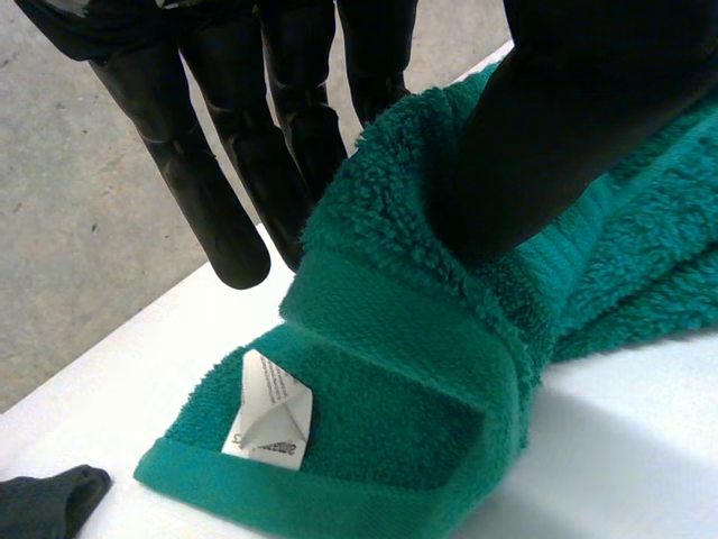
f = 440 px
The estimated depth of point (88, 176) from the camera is 45.3 cm.
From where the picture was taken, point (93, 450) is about 30.1 cm away.
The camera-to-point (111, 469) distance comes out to 27.4 cm.
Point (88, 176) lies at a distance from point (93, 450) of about 28.7 cm.
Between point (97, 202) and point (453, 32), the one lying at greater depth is point (453, 32).
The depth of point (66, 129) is 43.9 cm.
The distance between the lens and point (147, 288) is 49.5 cm.
